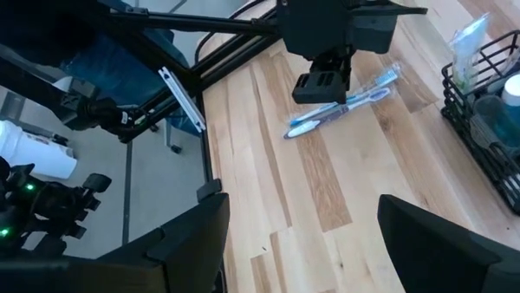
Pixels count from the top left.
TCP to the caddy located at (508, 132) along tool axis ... 0.161 metres
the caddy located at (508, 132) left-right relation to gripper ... right
